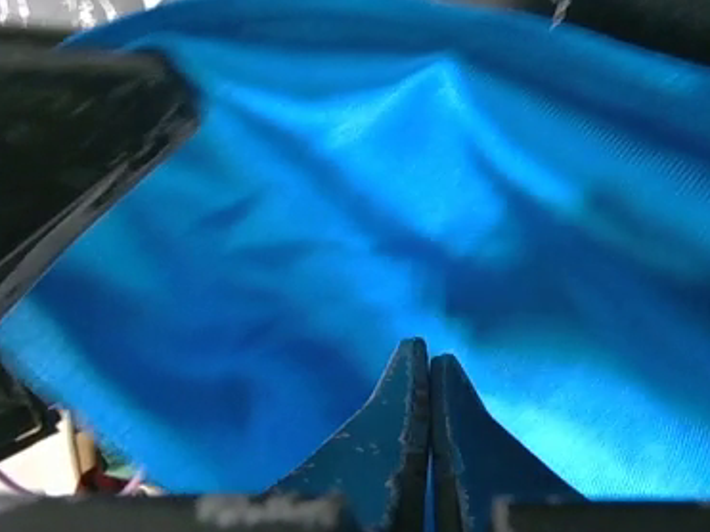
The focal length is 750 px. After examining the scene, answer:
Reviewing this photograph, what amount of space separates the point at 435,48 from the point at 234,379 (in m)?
0.077

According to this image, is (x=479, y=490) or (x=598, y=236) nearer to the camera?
(x=479, y=490)

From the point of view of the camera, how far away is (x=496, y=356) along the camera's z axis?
135mm

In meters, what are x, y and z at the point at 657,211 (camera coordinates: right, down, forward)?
(0.041, -0.007, 0.099)

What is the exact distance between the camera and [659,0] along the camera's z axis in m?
0.094

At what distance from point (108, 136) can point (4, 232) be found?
20mm

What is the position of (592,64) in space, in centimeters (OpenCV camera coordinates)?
(3.3, -2.8, 10.0)

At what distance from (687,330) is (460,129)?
4.6 centimetres

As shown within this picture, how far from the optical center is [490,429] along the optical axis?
0.322ft

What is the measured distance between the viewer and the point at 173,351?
14.8 centimetres

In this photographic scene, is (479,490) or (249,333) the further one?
(249,333)

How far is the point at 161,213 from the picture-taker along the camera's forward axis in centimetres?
13.8

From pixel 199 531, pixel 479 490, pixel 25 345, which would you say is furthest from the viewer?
pixel 25 345

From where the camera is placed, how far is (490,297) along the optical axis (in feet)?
0.430

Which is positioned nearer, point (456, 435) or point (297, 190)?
point (456, 435)

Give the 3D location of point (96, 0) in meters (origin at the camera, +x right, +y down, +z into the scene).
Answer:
(-0.103, -0.107, 0.313)

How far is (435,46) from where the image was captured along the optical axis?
112mm

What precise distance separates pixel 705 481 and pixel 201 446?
0.091m

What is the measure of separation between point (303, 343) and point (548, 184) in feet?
0.213

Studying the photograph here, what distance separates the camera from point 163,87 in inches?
4.58

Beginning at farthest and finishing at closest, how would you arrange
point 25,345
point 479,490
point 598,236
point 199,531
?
1. point 25,345
2. point 598,236
3. point 479,490
4. point 199,531

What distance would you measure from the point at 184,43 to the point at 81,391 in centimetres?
6.5

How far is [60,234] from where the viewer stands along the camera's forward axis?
4.63 inches
